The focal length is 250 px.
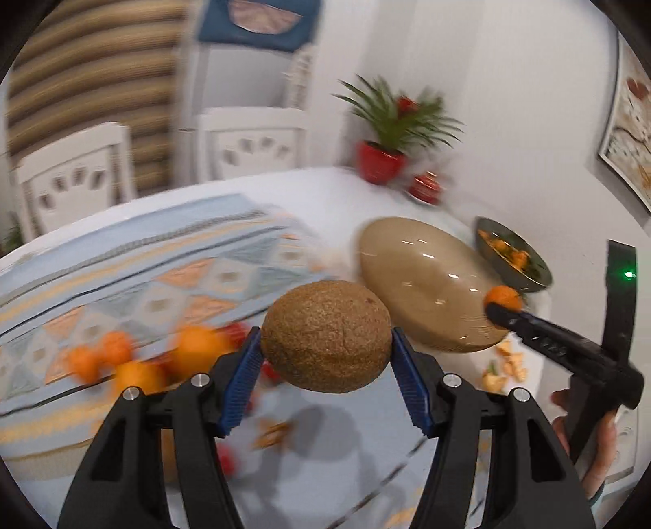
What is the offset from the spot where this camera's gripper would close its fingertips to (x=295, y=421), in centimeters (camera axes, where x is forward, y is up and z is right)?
(7.4, -10.8, -2.9)

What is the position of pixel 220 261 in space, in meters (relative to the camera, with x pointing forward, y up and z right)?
(0.329, 0.011, -0.147)

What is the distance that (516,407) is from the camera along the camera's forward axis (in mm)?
51

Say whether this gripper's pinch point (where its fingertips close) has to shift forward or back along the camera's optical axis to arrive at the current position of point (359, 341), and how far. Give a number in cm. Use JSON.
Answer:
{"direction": "back", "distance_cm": 3.3}

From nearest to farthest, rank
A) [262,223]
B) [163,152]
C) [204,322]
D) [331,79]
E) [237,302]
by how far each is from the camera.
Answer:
[204,322] < [237,302] < [262,223] < [331,79] < [163,152]

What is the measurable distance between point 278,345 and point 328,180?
657mm

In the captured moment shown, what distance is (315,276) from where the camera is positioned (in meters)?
0.355

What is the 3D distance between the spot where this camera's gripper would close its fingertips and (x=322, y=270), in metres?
0.237

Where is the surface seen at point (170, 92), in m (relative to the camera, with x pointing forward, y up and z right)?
(1.058, 1.117, -0.979)

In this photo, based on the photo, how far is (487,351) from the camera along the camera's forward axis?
33.4 centimetres

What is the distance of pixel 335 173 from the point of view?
749 mm

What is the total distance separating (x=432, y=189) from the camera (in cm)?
66.4

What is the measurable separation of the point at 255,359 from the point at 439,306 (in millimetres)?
355

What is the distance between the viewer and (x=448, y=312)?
374 millimetres

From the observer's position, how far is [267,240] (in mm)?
385

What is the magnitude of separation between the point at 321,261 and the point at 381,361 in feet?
0.934

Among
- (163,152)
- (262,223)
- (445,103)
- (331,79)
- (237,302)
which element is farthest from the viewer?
(163,152)

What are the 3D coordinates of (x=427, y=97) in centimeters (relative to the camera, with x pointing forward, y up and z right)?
(63.1, 55.8, 33.1)

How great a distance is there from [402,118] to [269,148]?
405 millimetres

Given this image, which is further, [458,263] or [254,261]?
[458,263]

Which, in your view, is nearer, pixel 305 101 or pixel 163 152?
pixel 305 101

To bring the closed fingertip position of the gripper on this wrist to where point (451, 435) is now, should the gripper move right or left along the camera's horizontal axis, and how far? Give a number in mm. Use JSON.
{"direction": "right", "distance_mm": 33}

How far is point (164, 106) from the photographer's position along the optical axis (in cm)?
110.1

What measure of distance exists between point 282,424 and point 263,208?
0.385 m

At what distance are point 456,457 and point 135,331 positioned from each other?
0.308 metres

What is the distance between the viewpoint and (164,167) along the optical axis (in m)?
1.365
